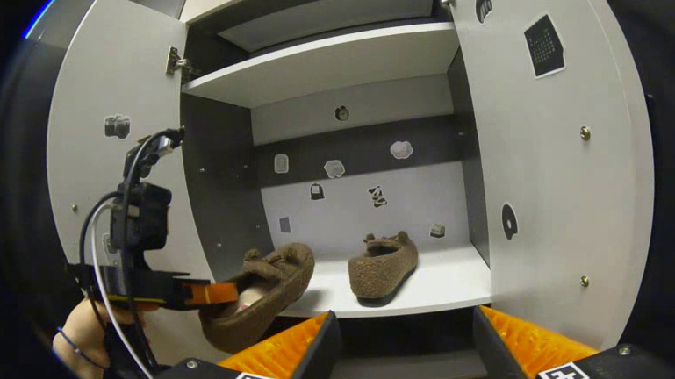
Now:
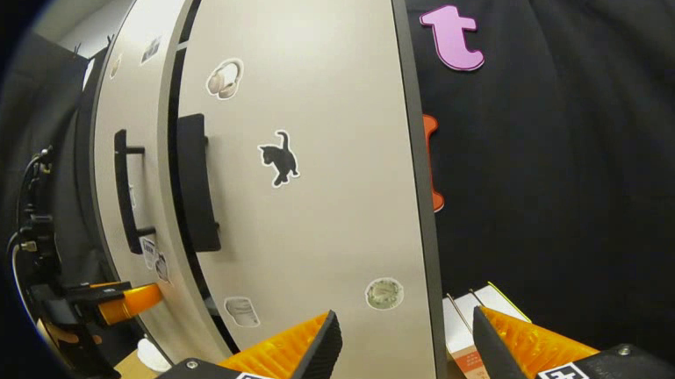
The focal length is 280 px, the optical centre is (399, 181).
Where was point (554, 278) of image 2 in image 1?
hidden
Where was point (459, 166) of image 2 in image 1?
hidden
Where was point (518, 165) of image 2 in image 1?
hidden
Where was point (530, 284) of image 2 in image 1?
hidden
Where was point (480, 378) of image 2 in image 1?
hidden
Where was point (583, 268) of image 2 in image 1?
hidden
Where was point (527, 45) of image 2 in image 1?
hidden
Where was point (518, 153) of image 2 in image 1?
hidden
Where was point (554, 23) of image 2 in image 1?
hidden
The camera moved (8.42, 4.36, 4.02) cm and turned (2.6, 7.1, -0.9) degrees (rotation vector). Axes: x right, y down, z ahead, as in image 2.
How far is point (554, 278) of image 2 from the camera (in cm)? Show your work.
Same point in image 1: hidden, so can't triangulate
Estimated depth: about 77.9 cm
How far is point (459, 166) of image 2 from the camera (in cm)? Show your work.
Same point in image 1: hidden, so can't triangulate
Estimated depth: about 79.3 cm
